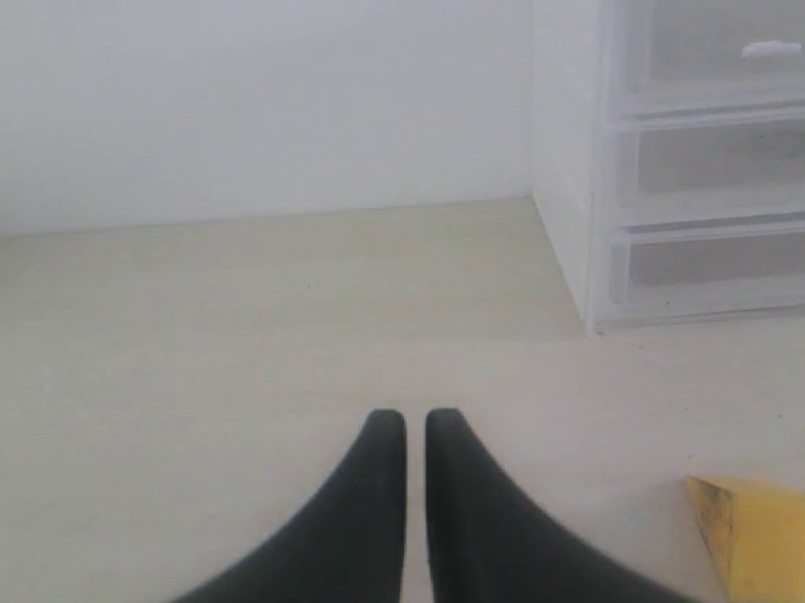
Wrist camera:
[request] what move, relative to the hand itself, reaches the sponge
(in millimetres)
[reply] right: 140, down: 119, forward: 130
